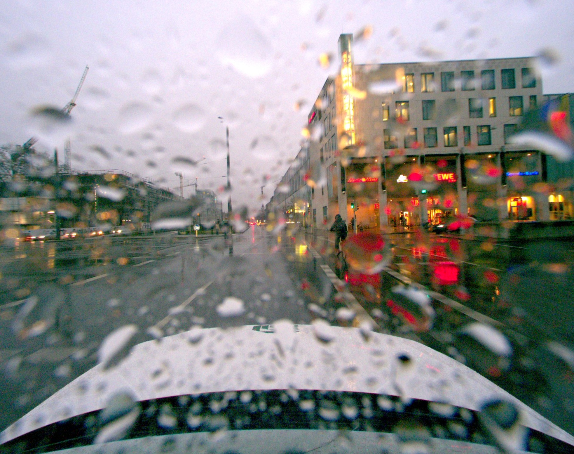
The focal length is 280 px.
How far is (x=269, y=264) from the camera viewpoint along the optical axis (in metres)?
9.56

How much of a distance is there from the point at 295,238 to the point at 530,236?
113 feet

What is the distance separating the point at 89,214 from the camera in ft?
115

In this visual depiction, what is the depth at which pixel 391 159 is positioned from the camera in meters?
38.7

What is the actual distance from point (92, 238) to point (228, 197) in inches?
728

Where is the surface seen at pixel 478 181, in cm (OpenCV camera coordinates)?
(2625, -614, 4031)

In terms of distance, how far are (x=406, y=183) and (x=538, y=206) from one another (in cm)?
1810

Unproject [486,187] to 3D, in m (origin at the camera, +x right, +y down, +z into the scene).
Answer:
(27.27, -5.31, 40.24)

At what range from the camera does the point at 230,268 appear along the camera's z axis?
9018 millimetres

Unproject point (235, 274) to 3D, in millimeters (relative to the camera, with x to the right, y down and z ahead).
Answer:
(-1436, 1286, 7710)

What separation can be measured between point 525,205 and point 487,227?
3229 centimetres

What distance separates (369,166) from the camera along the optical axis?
3964 cm

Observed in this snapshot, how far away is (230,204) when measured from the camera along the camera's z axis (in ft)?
117

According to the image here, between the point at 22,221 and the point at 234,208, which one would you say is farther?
the point at 22,221

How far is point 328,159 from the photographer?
132ft

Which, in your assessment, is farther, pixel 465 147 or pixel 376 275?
pixel 465 147

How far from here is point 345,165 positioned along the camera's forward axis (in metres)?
39.4

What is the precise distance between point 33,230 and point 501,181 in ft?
251

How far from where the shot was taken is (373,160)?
38.3 metres

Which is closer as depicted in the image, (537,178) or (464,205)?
(464,205)

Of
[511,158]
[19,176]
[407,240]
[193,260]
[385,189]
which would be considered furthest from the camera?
[19,176]

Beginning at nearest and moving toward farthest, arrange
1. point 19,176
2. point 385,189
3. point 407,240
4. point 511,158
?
point 407,240
point 385,189
point 511,158
point 19,176

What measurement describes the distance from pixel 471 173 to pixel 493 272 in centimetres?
3517
